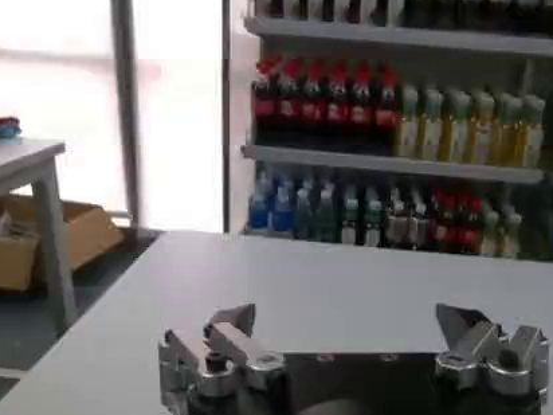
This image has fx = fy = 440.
[INFO] pixel (66, 67) z-depth: 6.6ft
[INFO] pixel (200, 2) distance from lens: 6.0ft
[INFO] depth to pixel (124, 108): 6.6ft
[INFO] more remote of pixel (295, 172) and pixel (275, 67): pixel (295, 172)
[INFO] farther from lens, pixel (330, 285) or pixel (118, 18): pixel (118, 18)
[INFO] distance pixel (118, 18) to pixel (124, 108): 1.2ft
